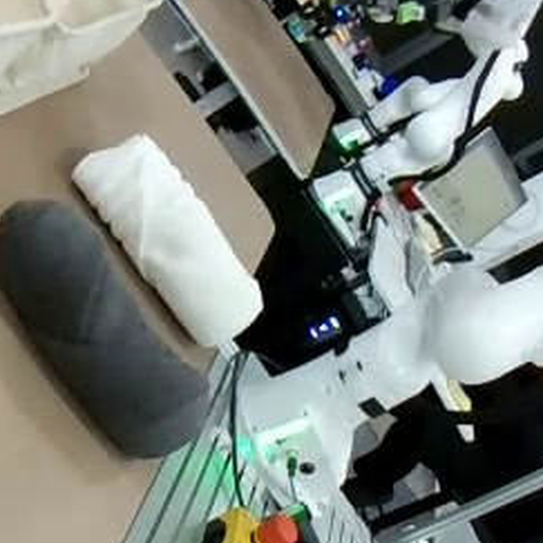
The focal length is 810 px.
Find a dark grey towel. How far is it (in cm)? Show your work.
Location: (146, 401)
Endpoints: (9, 208), (180, 446)
Apparent size = √((180 − 9)² + (446 − 208)²) = 293 px
True size ≈ 20.9 cm
Distance from the camera = focal length × true size ÷ apparent size = 810 × 20.9 ÷ 293 = 57.8 cm
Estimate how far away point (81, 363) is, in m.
0.56
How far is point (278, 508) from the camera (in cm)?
108.0
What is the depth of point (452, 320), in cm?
93.3
